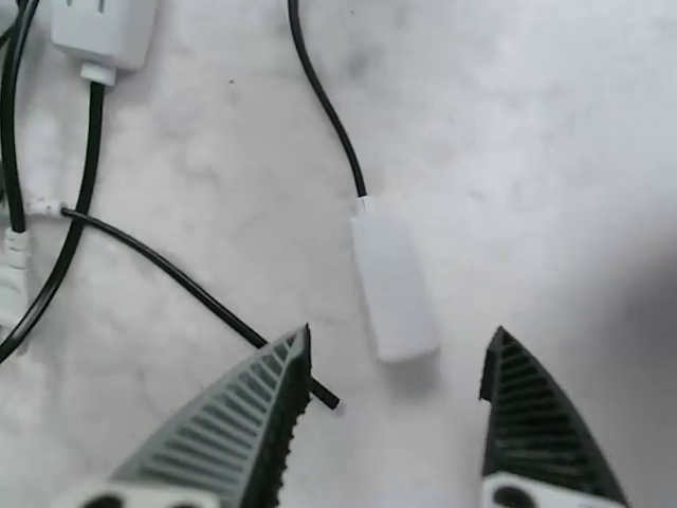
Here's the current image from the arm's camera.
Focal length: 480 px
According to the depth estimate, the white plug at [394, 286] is 18.0 cm from the camera.
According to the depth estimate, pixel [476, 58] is 17.0 cm from the camera.
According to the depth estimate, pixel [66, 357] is 20.2 cm from the camera.
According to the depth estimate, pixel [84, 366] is 20.1 cm from the camera.
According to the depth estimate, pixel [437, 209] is 17.6 cm from the camera.
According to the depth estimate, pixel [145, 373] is 19.7 cm from the camera.
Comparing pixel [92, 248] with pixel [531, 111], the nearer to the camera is pixel [531, 111].
